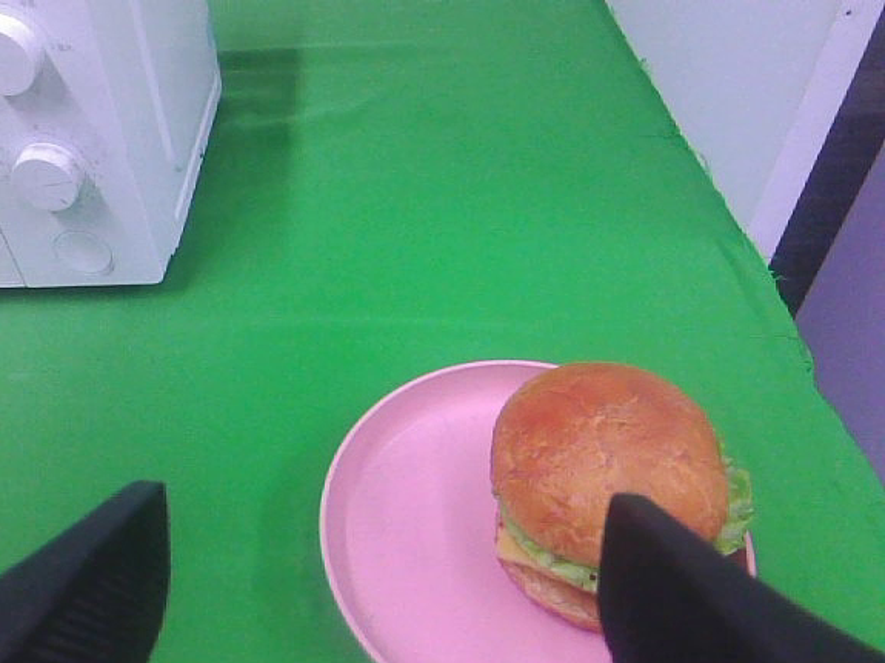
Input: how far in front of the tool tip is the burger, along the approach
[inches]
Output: 7.0
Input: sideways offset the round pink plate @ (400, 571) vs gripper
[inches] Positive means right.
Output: +0.3
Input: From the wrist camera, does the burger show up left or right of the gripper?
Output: right
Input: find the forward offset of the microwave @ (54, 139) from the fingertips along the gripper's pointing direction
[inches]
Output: 14.4
